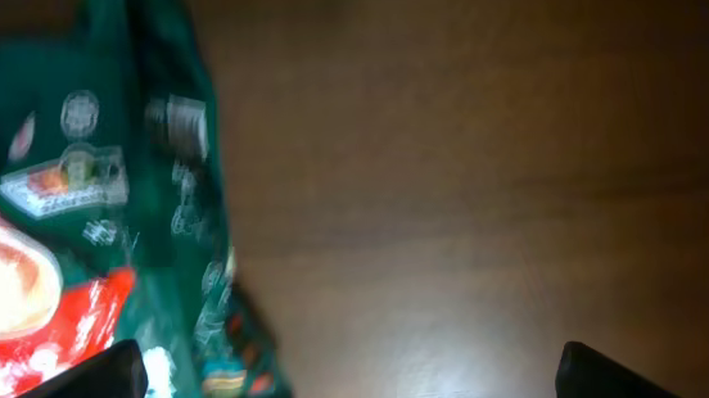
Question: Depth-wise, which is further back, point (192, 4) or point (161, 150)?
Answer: point (192, 4)

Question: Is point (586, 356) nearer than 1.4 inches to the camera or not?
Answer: no

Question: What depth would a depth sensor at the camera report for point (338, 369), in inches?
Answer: 9.3 inches

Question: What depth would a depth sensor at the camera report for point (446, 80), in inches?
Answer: 8.7 inches

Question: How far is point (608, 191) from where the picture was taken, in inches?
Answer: 9.1 inches

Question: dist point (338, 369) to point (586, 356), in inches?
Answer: 6.9 inches

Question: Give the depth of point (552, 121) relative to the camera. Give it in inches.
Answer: 8.9 inches

